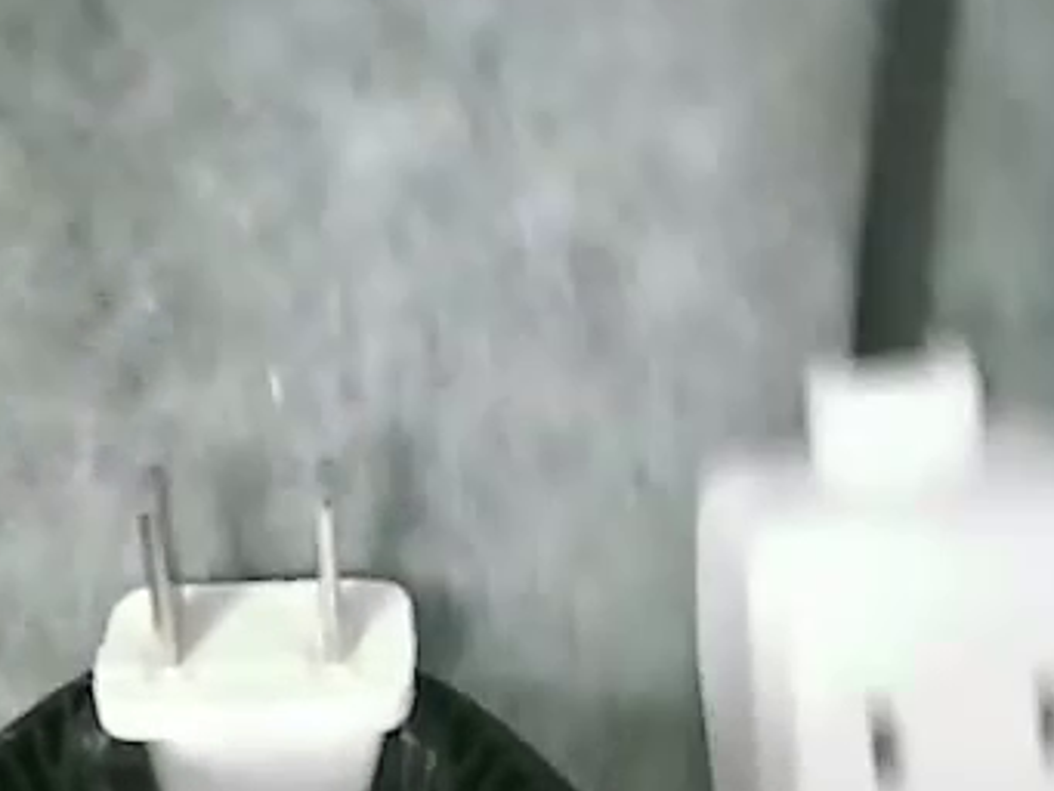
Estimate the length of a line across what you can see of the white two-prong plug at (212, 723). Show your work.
True size ≈ 2.3 cm
Opposite edges: (95, 688), (376, 772)
Size in the image = √((376 - 95)² + (772 - 688)²) = 293 px
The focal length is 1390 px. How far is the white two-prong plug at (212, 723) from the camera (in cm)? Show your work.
Depth = focal length × true size / size in the image = 1390 × 2.3 / 293 = 10.9 cm
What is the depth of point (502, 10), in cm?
9.8
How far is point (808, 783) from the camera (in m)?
0.104
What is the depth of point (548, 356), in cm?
11.0
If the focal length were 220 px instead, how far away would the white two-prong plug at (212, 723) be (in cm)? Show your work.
Depth = focal length × true size / size in the image = 220 × 2.3 / 293 = 1.7 cm
